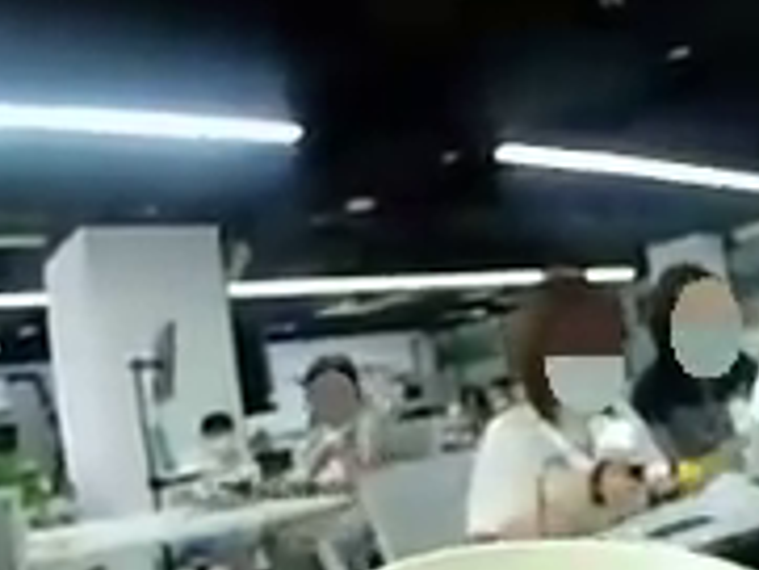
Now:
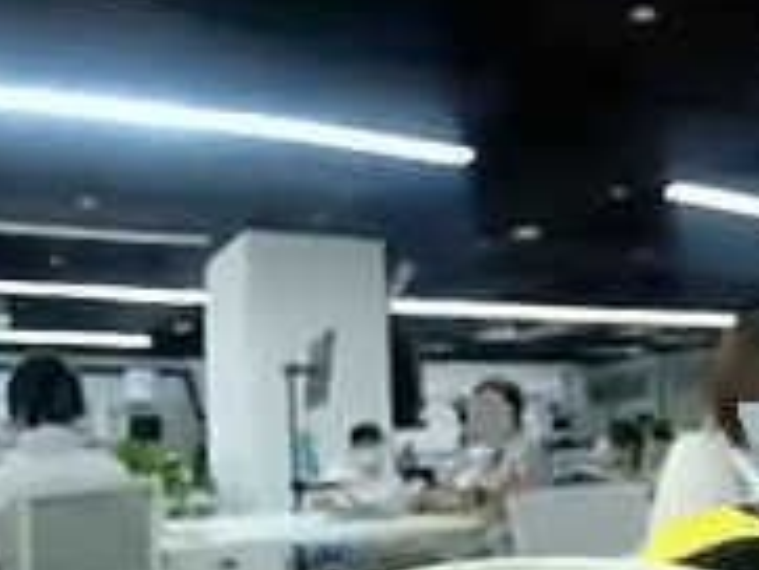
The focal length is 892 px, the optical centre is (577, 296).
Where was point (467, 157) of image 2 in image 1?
[296, 134]
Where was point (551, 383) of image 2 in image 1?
[398, 353]
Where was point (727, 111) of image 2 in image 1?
[554, 69]
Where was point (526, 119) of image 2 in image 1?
[352, 92]
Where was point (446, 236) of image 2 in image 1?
[280, 216]
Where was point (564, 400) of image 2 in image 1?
[412, 369]
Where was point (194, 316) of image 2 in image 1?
[37, 318]
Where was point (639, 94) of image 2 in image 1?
[465, 59]
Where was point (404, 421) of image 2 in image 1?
[254, 405]
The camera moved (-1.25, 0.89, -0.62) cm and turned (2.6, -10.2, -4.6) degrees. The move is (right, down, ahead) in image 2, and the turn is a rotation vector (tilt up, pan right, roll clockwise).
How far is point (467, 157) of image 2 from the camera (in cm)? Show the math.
Match in image 1: (296, 134)
Lens distortion: too large to triangulate
Depth by eye ≈ 464.0 cm
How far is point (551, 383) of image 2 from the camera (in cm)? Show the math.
Match in image 1: (398, 353)
Lens distortion: small
Without the rotation = (398, 353) rotated by (-2.6, 10.2, 4.6) degrees = (553, 384)
Shift in x = 553 - 551 = 2 px, too small to triangulate
Depth by eye ≈ 547.7 cm
